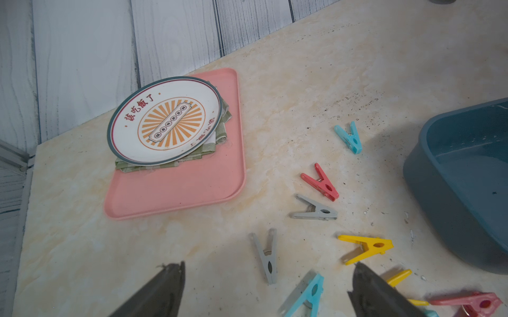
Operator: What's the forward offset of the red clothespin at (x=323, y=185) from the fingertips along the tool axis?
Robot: 13.8 centimetres
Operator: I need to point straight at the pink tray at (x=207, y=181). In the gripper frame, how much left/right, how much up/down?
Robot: 8.0 centimetres left; 5.3 centimetres down
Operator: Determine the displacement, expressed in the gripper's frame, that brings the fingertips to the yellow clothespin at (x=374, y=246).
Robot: 13.1 centimetres right; 7.9 centimetres down; 8.0 centimetres forward
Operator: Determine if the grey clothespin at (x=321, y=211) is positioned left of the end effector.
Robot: nope
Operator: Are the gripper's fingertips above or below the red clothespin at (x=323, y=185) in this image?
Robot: below
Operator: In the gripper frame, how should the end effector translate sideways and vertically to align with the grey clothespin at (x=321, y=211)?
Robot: 7.9 centimetres right; 6.1 centimetres down
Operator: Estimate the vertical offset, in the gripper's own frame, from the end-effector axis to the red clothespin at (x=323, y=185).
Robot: 4.0 centimetres down
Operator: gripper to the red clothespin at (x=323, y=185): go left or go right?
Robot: right
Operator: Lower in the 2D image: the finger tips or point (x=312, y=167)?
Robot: the finger tips
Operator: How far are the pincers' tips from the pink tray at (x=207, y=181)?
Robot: 19.7 centimetres
